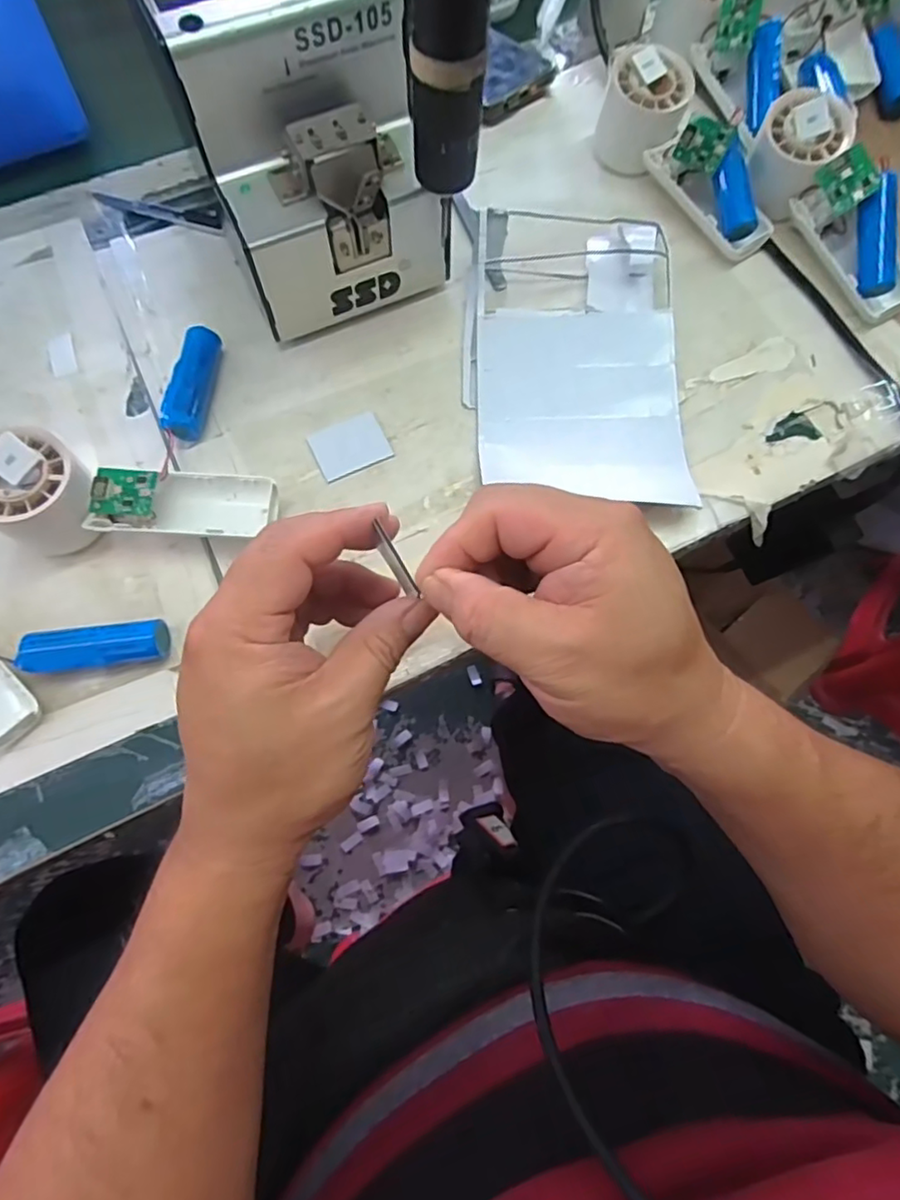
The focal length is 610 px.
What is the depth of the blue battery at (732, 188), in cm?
42.1
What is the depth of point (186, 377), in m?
0.381
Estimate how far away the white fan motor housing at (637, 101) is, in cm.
43.9
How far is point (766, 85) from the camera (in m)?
0.440
